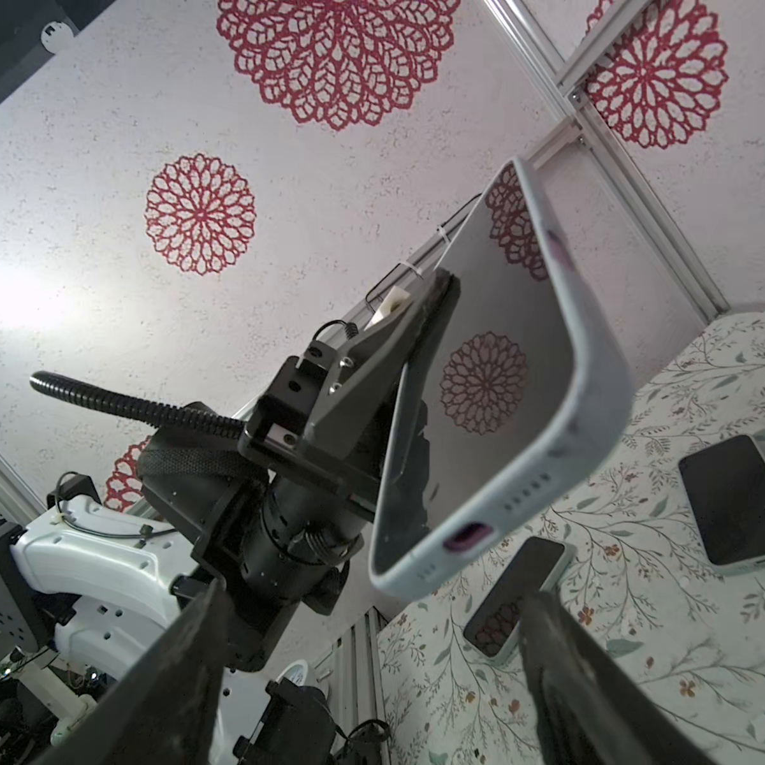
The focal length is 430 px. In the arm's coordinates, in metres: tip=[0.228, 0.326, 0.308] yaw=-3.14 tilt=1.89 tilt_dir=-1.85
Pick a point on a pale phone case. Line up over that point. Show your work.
Pale phone case: at (529, 489)
Where the gripper would land: below the picture
Error right in the picture: about 0.041 m
Error up in the picture: about -0.028 m, after correcting for the viewing angle (in raw pixels, the point is above the landing spot)
Picture right, in the arm's axes = (cos(yaw), sin(yaw)) = (cos(-3.14), sin(-3.14)) = (-1.000, -0.002)
Picture up, in the arm's axes = (-sin(yaw), cos(yaw)) = (0.002, -1.000)
Move = error right * picture right + error up * picture up = 0.041 * (-1.000, -0.002) + (-0.028) * (0.002, -1.000) = (-0.041, 0.028) m
New position = tip + move = (0.228, 0.326) + (-0.041, 0.028) = (0.187, 0.354) m
Length of the move = sqrt((-0.041)^2 + 0.028^2) = 0.050 m
Lined up to begin with (within 0.02 m)? 0.050 >= 0.02, so no
